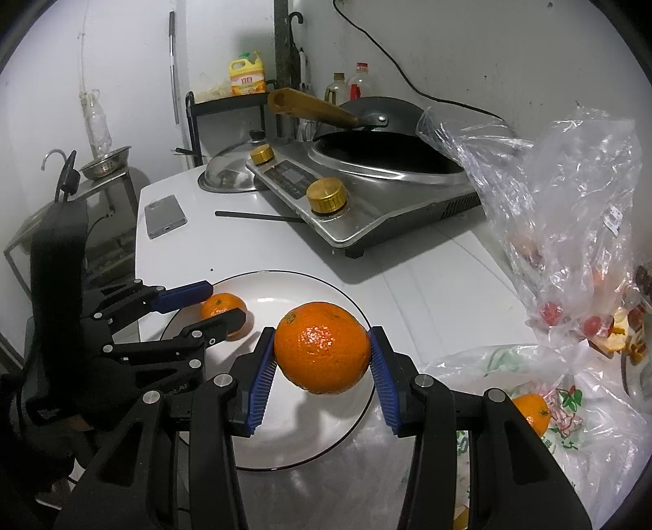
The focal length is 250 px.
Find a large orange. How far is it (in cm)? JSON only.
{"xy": [321, 345], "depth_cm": 9.9}
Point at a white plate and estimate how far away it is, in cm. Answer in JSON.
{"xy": [285, 449], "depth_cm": 12.9}
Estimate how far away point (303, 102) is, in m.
0.215
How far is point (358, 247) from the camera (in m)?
0.294
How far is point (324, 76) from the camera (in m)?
0.748
